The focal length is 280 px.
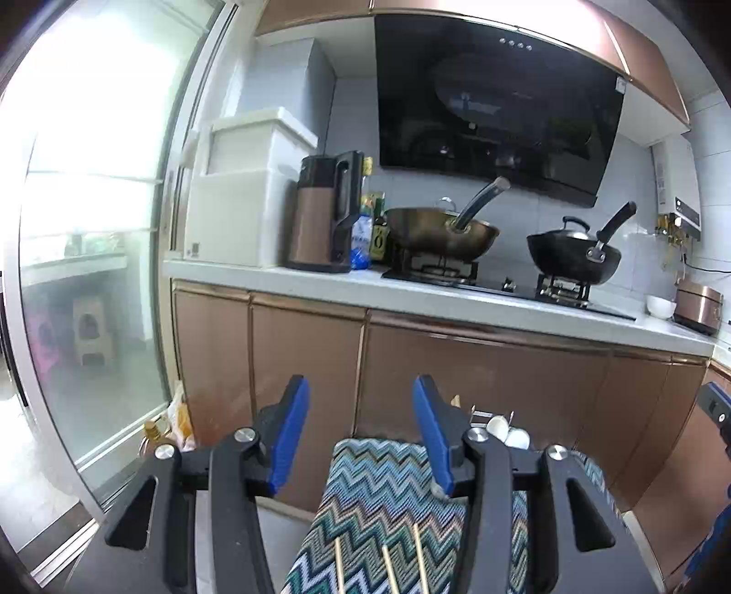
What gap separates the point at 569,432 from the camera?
0.49 meters

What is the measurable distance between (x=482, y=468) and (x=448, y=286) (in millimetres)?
562

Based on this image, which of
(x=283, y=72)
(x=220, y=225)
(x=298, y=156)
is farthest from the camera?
(x=283, y=72)

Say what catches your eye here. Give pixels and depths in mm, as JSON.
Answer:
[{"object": "zigzag-patterned cloth", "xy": [378, 497], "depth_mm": 408}]

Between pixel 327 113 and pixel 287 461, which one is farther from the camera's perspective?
pixel 327 113

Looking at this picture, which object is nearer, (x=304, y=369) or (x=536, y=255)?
(x=304, y=369)

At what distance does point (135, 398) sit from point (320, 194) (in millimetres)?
940

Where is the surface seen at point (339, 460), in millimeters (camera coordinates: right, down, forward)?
(-45, 300, 491)

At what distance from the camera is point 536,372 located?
48.3 cm

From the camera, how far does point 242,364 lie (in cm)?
62.0

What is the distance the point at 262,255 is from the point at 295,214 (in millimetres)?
115

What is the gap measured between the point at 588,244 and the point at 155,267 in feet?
4.20

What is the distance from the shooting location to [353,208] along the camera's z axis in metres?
0.53

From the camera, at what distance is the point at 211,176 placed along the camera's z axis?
0.55 metres

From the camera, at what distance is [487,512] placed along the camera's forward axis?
0.05 metres

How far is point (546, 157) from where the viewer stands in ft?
2.46

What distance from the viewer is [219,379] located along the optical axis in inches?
25.59

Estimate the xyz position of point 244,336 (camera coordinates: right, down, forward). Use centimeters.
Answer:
(-26.8, 6.6, 60.1)
